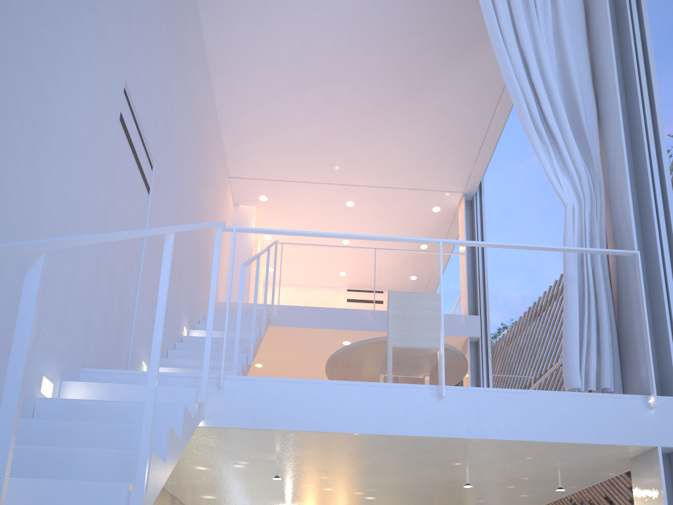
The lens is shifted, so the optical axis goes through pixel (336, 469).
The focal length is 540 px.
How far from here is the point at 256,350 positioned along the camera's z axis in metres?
2.93

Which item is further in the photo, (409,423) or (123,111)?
(123,111)

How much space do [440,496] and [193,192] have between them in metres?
2.07

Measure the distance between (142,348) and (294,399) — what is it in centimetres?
89

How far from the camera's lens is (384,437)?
163cm

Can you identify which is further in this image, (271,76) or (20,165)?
(271,76)

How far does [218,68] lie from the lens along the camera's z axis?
3.14 metres

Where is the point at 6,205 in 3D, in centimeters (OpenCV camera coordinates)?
(-72, -58, 119)

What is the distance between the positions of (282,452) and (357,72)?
2.62 metres

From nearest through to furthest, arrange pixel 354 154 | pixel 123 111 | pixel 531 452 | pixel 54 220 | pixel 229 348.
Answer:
pixel 54 220
pixel 531 452
pixel 123 111
pixel 229 348
pixel 354 154

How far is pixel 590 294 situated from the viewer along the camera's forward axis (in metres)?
1.87

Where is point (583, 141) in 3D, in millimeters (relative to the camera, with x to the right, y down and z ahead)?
(942, -1255, 2063)

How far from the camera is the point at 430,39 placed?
9.67 feet

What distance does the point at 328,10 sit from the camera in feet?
9.24

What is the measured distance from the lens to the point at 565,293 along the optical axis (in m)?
1.87

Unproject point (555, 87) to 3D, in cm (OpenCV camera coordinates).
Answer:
(84, -146, 206)

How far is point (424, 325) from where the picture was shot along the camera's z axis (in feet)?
6.10

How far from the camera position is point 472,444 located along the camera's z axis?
168 cm

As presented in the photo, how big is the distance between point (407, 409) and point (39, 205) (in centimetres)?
109

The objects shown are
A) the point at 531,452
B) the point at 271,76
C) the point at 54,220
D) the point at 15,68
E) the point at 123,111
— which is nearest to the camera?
the point at 15,68

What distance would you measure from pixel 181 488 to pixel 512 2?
2.45 meters

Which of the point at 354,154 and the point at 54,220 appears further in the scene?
the point at 354,154

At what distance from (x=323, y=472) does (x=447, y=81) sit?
8.63 feet
